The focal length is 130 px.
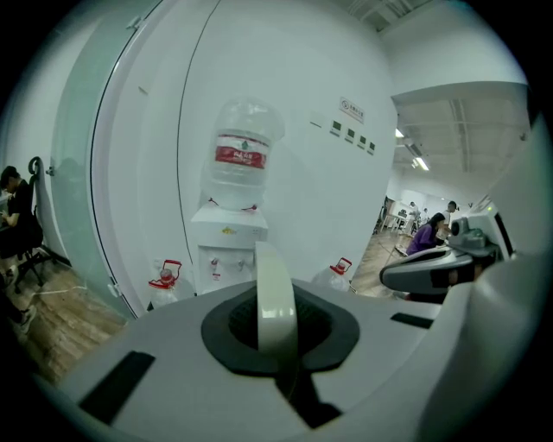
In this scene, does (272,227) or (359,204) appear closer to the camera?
(272,227)

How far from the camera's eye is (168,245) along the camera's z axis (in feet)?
2.141

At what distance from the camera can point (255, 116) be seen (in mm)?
382

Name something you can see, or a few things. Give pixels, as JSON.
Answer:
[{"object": "pale band", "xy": [275, 302]}]

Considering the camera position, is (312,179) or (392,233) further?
(392,233)

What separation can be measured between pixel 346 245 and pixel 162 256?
1.423 metres

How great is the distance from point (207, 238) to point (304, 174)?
0.630m

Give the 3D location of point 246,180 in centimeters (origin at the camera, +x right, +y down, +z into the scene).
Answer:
(-10.6, -14.0, 46.2)

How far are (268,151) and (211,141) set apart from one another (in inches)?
9.04

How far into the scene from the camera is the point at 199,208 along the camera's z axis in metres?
0.643

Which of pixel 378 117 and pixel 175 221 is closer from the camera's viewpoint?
pixel 175 221

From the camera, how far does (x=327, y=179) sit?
810 millimetres

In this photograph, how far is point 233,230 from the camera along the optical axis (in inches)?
18.27

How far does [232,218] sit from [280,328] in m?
0.445

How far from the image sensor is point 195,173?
1.909ft

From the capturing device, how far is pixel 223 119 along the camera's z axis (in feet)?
1.256

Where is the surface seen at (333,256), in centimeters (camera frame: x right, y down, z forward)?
(52.3, 34.3, 108.5)

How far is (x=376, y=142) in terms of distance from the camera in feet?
2.702
